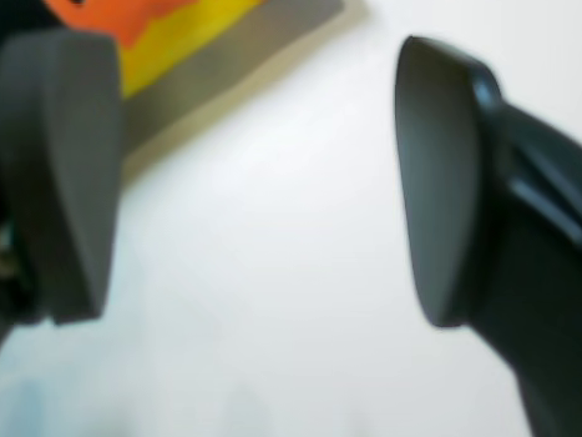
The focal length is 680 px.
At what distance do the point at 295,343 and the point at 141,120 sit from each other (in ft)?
0.241

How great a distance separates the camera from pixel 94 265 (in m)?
0.092

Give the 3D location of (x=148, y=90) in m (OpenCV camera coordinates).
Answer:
(-0.041, -0.037, 0.191)

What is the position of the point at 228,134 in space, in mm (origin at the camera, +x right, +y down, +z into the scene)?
(-18, -24, 189)

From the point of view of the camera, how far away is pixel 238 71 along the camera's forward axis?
0.196 m

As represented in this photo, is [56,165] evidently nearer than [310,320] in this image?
Yes

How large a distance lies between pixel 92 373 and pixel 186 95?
0.078 meters

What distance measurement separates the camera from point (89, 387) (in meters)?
0.163

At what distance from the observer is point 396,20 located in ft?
0.680

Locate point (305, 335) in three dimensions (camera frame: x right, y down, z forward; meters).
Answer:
(0.003, 0.028, 0.172)

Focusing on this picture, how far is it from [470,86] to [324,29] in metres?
0.128

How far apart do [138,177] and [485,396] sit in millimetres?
102

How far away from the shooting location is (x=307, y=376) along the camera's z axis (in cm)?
16.8

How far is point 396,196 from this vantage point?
0.187 metres

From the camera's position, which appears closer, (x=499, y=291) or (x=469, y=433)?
(x=499, y=291)

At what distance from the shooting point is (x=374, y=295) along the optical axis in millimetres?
177

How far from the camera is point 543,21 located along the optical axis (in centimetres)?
21.2

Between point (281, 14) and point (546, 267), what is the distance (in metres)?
0.147

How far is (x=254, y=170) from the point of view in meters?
0.186

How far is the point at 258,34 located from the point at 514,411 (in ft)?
0.399
